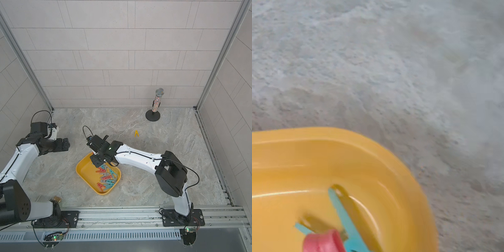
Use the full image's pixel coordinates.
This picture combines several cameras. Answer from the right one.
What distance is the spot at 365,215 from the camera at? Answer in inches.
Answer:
About 8 inches.
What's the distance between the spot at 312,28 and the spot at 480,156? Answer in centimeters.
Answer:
Estimated: 13 centimeters.
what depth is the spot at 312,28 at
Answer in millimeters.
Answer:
The camera is 244 millimeters from the spot at 312,28.
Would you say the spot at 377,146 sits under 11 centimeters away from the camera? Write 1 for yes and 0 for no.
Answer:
0
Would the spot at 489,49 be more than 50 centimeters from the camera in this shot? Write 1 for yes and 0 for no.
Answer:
0
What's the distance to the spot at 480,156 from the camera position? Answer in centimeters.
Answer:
Somewhere near 22 centimeters.
